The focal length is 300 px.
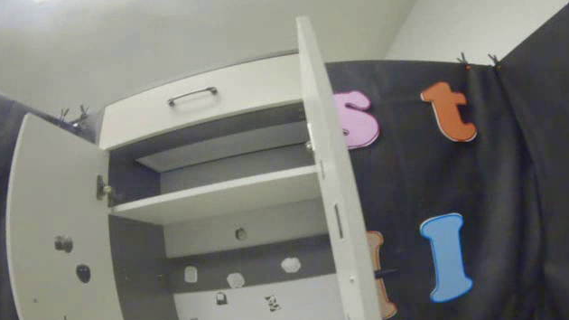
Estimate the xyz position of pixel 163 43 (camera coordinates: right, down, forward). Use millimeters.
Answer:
(-974, -1105, 2035)

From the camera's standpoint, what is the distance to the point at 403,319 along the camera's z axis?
689 millimetres

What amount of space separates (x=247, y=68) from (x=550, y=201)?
1108mm

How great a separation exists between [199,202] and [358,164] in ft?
1.652

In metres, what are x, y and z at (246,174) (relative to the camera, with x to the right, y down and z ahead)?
(-0.107, 0.045, 0.804)

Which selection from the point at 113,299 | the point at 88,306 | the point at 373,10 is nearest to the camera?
the point at 88,306

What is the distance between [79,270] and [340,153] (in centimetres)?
47.8

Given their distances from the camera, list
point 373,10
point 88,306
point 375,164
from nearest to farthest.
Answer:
point 88,306
point 375,164
point 373,10

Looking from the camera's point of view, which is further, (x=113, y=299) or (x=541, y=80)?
(x=541, y=80)

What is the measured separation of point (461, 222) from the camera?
78.6 cm

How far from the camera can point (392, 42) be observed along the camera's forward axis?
237.7cm

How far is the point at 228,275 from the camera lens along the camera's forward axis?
702 mm

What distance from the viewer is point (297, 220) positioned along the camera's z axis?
2.427 feet

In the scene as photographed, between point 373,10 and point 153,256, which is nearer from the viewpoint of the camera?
point 153,256

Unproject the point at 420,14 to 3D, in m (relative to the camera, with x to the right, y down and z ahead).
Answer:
(0.952, -1.324, 1.770)

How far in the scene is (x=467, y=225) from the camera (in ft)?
2.565

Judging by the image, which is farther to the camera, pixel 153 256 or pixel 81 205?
pixel 153 256

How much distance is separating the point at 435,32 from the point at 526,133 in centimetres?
111.7

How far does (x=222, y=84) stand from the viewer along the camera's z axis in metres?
0.621

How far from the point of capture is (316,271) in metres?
0.684

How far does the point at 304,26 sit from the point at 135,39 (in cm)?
218.3

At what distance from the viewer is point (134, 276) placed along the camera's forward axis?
21.57 inches

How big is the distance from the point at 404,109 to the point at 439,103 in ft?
0.523
